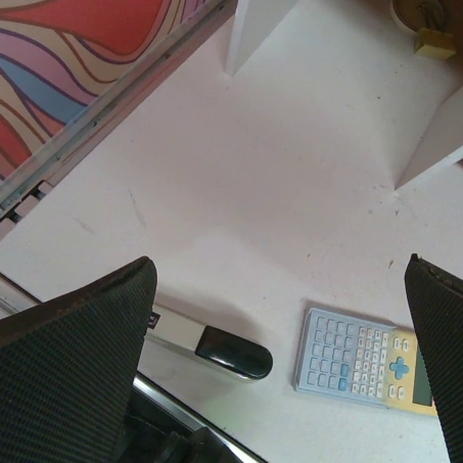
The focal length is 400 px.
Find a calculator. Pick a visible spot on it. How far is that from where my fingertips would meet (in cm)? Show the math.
Where the fingertips would meet: at (279, 265), depth ≈ 14.9 cm
Calculator: at (358, 360), depth ≈ 39.5 cm
Ahead = object depth − fingertip depth = 39.5 − 14.9 = 24.6 cm
Right of the fingertips ≈ 7.5 cm
Down from the fingertips ≈ 12.3 cm
Distance = √(ahead² + right² + down²) = √(24.6² + 7.5² + 12.3²) = 28.5 cm
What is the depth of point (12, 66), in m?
0.336
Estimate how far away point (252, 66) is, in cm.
48.0
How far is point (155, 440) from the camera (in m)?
0.257
